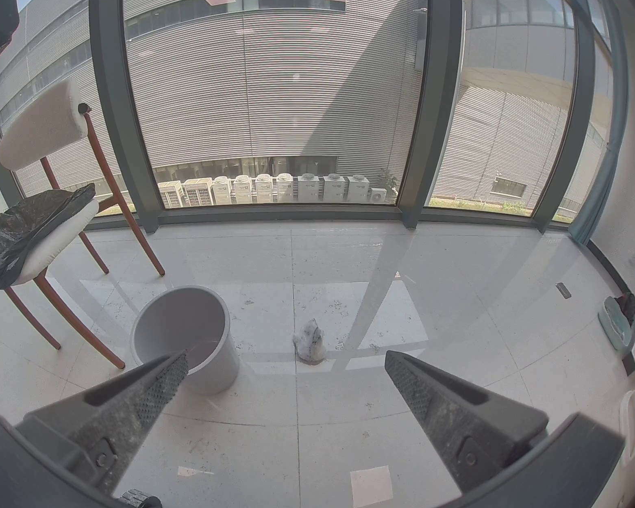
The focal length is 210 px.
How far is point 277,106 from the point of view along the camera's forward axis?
806 millimetres

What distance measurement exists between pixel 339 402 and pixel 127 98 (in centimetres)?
143.7

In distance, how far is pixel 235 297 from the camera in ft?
2.360

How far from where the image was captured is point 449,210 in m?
1.222

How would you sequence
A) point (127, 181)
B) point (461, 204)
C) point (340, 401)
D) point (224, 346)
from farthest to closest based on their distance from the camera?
point (461, 204) > point (127, 181) > point (340, 401) > point (224, 346)

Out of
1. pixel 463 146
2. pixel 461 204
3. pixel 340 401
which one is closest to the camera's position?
pixel 340 401

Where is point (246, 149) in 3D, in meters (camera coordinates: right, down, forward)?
(-0.332, -0.504, 0.913)

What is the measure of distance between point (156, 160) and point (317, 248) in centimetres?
96.0

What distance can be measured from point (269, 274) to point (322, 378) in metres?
0.440

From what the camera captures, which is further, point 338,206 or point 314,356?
point 338,206

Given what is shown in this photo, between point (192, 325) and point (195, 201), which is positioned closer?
point (192, 325)

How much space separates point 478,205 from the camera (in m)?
1.243

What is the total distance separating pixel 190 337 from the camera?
525 mm

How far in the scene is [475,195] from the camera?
3.926 ft

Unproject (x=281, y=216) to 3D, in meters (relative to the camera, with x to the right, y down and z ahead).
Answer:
(-0.193, -0.200, 1.107)

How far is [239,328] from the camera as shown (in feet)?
2.069

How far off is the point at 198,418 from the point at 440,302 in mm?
891

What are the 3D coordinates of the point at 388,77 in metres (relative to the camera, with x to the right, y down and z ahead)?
(0.339, -0.775, 0.758)

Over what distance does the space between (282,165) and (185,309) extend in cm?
80.6

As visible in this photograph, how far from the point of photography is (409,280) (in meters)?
0.849

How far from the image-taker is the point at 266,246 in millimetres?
946

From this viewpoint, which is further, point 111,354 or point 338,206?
point 338,206

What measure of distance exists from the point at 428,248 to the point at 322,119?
0.802 m
